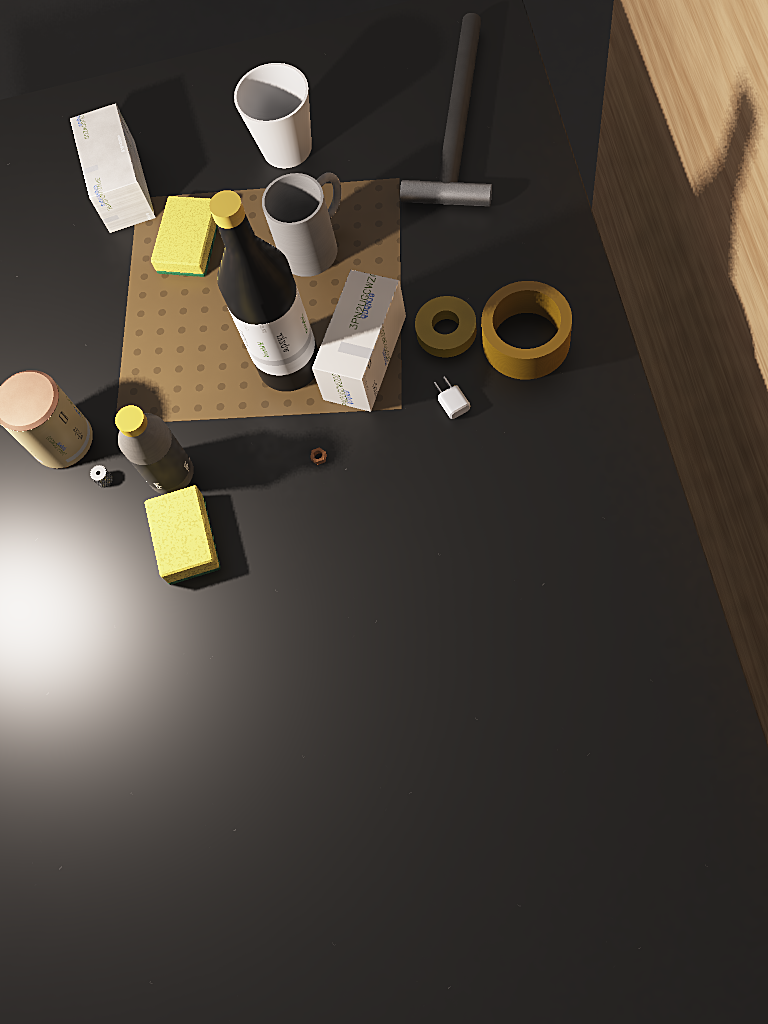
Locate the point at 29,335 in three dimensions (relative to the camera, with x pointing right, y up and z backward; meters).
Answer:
(-0.439, 0.219, -1.323)

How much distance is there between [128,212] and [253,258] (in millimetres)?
377

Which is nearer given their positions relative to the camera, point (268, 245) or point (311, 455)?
point (268, 245)

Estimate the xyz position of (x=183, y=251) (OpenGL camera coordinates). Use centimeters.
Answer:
(-24.5, 31.9, -130.8)

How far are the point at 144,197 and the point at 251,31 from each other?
1.268 meters

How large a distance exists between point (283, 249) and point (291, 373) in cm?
16.2

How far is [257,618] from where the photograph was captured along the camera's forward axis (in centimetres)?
115.6

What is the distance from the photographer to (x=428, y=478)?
119.3cm

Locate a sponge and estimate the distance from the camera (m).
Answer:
(185, 237), 1.315 m

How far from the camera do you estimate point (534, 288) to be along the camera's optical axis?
1.209 m

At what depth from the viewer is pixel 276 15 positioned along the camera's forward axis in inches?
94.54

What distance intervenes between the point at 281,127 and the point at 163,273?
22.9cm

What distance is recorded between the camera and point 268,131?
1.292 meters

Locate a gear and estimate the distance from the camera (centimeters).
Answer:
[101, 476], 121.7 centimeters

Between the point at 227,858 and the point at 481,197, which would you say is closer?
the point at 227,858

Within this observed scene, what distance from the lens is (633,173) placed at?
1.636m

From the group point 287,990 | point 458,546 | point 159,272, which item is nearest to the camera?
point 287,990

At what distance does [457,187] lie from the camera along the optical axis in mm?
1298

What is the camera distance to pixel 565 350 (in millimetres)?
1208
